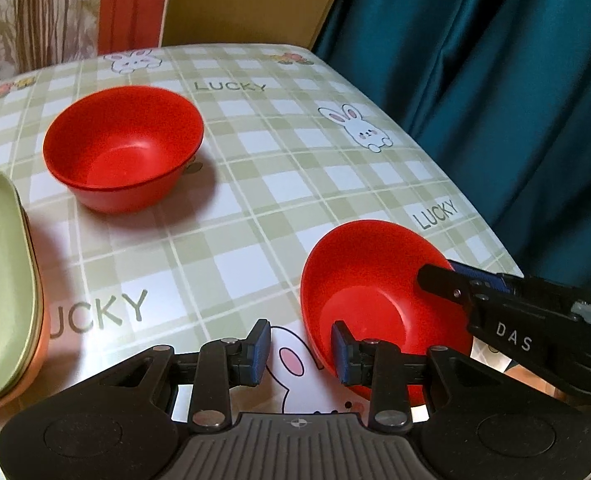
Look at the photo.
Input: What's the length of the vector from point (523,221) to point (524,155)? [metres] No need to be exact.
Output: The distance is about 0.11 metres.
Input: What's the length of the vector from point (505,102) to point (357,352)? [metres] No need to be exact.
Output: The distance is about 0.38 metres.
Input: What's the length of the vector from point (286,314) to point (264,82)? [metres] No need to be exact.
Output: The distance is about 0.30 metres.
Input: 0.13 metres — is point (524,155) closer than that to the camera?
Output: No
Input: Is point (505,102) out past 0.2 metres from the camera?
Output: Yes
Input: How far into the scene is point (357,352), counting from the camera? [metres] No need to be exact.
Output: It's roughly 0.10 metres from the lens.
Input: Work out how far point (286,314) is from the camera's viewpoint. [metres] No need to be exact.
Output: About 0.18 metres from the camera.
